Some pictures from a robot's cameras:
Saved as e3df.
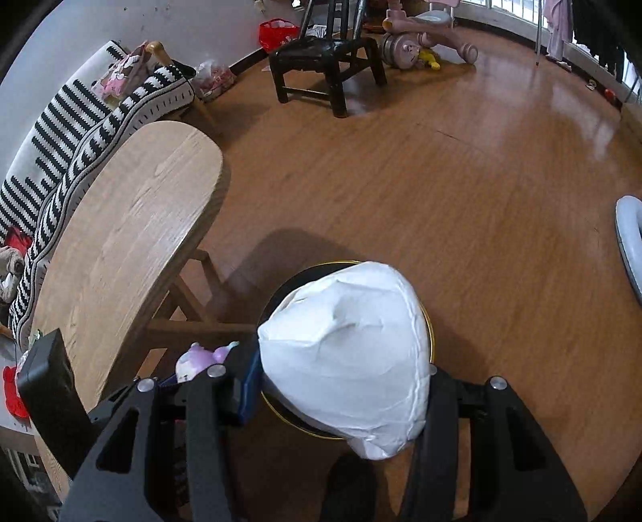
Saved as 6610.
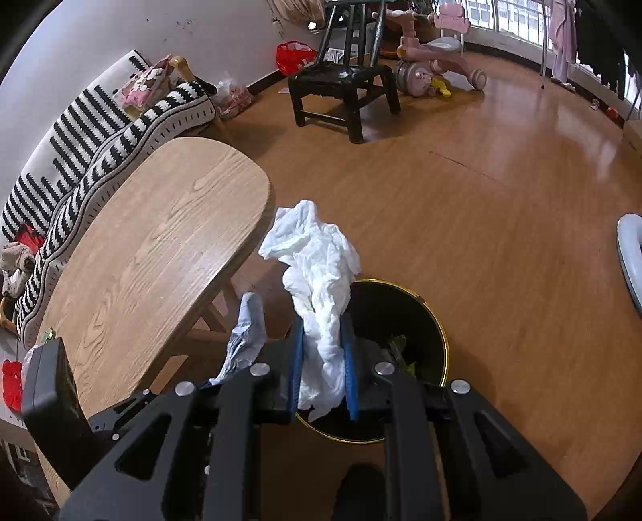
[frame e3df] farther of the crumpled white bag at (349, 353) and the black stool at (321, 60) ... the black stool
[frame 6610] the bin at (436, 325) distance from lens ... 0.311 meters
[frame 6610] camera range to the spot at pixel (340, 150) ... 0.946 meters
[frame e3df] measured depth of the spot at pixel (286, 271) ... 0.657 meters
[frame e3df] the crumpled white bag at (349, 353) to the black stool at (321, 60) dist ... 0.991 meters
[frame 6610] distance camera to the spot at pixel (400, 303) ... 0.385 meters
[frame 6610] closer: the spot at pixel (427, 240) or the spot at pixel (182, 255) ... the spot at pixel (182, 255)
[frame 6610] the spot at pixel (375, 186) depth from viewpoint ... 0.806 meters
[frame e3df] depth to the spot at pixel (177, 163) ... 0.240 meters
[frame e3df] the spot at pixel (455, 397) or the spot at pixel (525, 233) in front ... the spot at pixel (455, 397)
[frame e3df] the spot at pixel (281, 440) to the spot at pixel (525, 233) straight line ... 0.857 meters
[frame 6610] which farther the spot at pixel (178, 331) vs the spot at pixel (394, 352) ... the spot at pixel (394, 352)
